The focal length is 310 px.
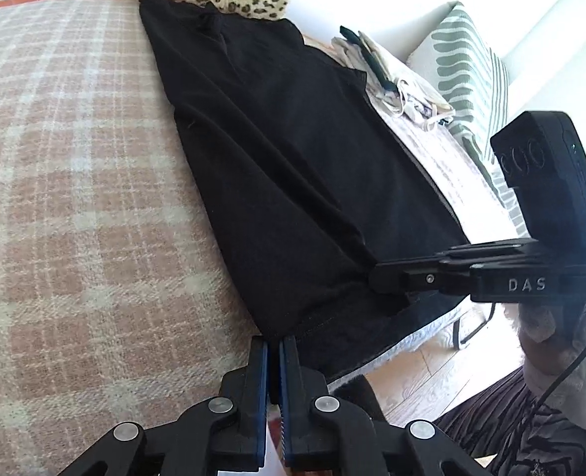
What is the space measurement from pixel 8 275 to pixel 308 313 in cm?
14.6

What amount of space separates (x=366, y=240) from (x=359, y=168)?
0.289ft

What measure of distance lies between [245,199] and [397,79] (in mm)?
492

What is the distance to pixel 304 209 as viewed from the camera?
0.188 m

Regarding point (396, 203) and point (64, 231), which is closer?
point (64, 231)

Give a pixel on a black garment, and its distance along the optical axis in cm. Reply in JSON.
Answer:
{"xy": [289, 149], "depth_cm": 22.0}

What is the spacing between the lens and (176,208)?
15.3 centimetres

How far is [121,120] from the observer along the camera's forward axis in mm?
169

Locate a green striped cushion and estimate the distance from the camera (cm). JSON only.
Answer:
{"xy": [468, 65], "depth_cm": 73.2}

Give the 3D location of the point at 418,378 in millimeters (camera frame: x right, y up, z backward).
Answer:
(347, -369, -715)

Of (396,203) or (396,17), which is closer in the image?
(396,203)

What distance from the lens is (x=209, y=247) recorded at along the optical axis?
5.91 inches

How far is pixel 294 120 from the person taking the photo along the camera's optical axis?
26.3 cm

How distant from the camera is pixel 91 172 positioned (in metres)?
0.138

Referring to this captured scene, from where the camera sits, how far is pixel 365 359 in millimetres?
155

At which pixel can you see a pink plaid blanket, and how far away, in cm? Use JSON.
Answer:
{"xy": [30, 183], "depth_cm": 11.5}

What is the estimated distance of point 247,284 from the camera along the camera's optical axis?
142mm

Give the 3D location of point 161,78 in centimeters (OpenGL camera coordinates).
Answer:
(-10.5, 13.4, -21.1)

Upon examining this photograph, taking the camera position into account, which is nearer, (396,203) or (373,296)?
(373,296)

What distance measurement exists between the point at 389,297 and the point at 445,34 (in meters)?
0.992
